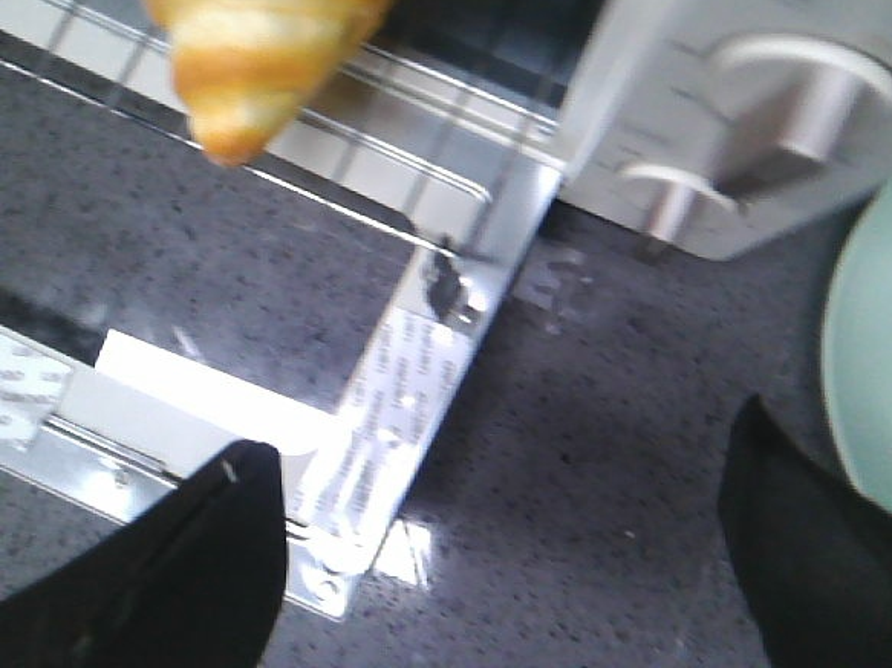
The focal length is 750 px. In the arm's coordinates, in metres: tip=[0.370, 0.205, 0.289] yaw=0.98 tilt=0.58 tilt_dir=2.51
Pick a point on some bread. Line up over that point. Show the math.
Bread: at (263, 14)
Going straight down, the gripper lands at: (488, 468)
Offset right in the image ≈ -0.056 m
Offset up in the image ≈ 0.114 m
Image right, in the arm's axes = (cos(yaw), sin(yaw)) = (cos(0.98), sin(0.98)) = (0.557, 0.830)
Image up, in the arm's axes = (-sin(yaw), cos(yaw)) = (-0.830, 0.557)
Move = offset right * image right + offset up * image up = -0.056 * (0.557, 0.830) + 0.114 * (-0.830, 0.557) = (-0.126, 0.017) m
New position = tip + move = (0.370, 0.205) + (-0.126, 0.017) = (0.244, 0.222) m
Length of the move = sqrt((-0.126)^2 + 0.017^2) = 0.127 m
Lined up before moving (within 0.02 m)? 0.127 >= 0.02, so no
